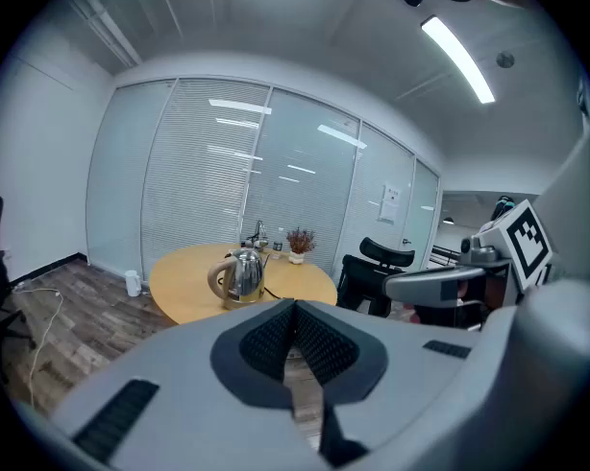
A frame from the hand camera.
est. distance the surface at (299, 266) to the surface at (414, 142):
265.0 centimetres.
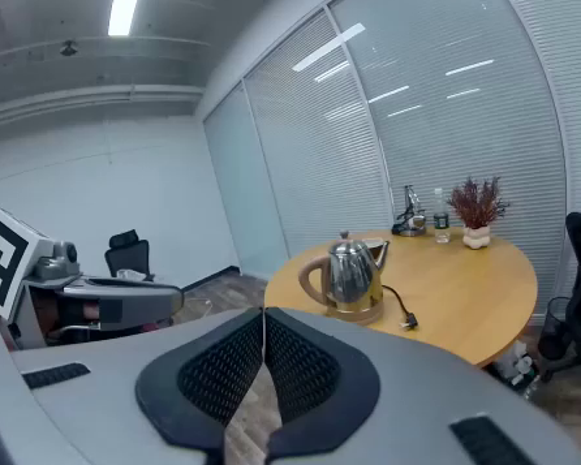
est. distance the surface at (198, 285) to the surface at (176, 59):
313.1 centimetres.
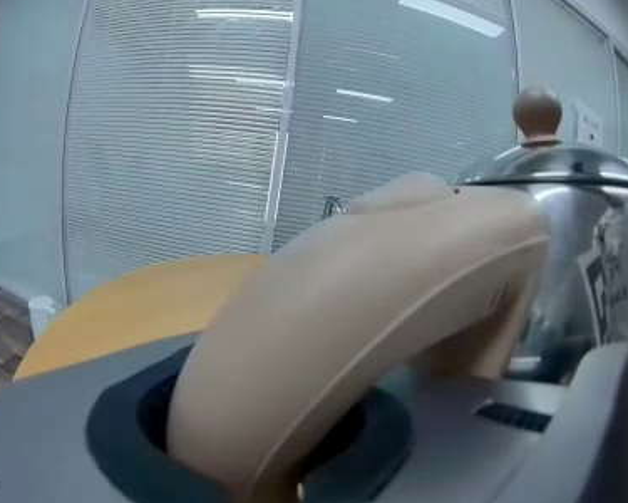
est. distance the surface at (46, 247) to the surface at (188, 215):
91.3 centimetres.
